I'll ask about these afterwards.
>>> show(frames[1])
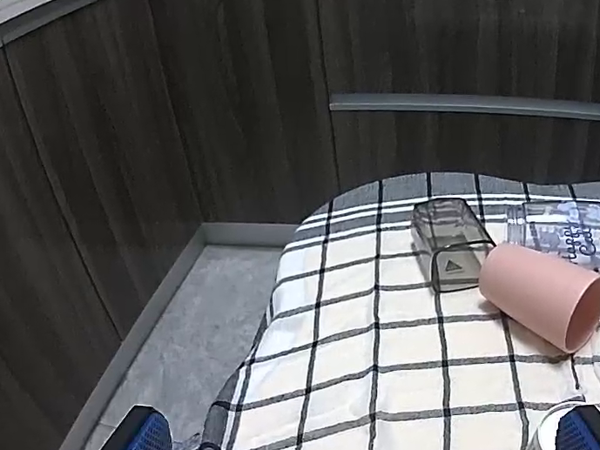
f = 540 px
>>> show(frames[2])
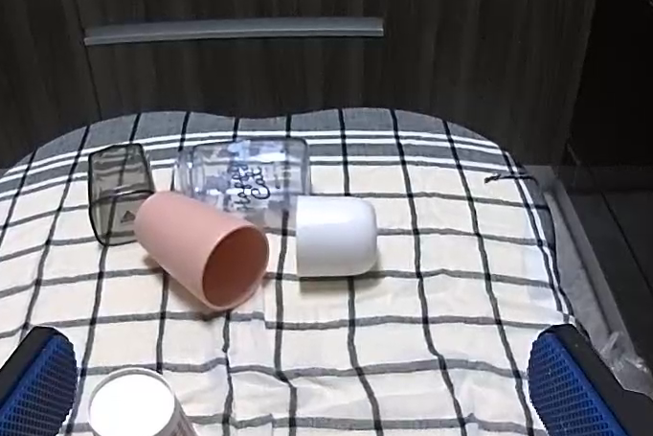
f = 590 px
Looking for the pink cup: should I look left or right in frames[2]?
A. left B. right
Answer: A
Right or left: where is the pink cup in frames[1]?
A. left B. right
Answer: B
